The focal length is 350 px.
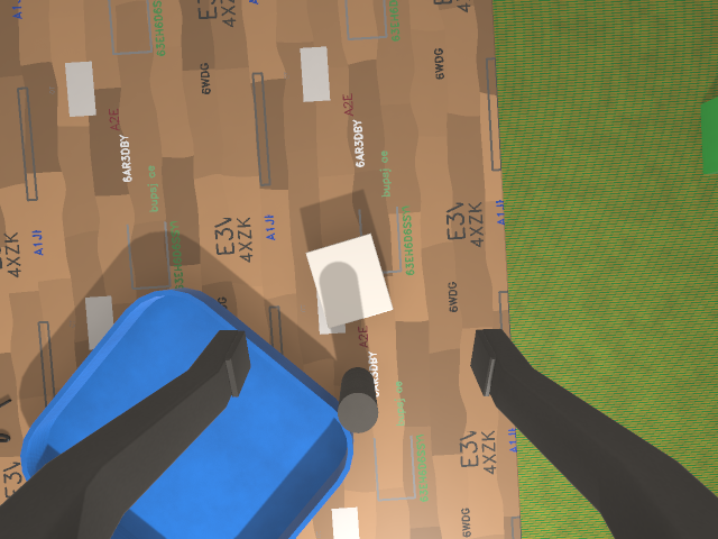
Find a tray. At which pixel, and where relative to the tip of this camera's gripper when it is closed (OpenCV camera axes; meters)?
(236, 458), offset (-0.136, 0.181, 0.261)

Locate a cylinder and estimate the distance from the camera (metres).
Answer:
(358, 401), 0.313 metres

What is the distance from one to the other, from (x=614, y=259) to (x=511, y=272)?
382mm

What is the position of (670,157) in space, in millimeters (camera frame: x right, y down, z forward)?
(1136, -407, 1275)

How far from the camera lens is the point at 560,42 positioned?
1.262 m

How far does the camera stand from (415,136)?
1.253ft

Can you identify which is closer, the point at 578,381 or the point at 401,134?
the point at 401,134

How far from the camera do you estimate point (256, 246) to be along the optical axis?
0.384m

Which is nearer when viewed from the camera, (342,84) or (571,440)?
(571,440)

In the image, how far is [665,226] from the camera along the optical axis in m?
1.281

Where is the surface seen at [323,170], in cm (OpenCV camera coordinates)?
(-3.9, -10.9, 38.2)

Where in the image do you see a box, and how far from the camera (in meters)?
(349,281), 0.363 meters

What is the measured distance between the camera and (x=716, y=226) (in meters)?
1.282

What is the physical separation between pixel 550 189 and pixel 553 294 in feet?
1.267

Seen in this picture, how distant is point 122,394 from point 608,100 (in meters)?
1.645

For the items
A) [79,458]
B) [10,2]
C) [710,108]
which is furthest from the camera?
[710,108]

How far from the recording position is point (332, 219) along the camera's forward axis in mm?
384

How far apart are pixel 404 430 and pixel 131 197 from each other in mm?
395

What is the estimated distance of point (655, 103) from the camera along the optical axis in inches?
49.99

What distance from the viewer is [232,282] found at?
1.262ft
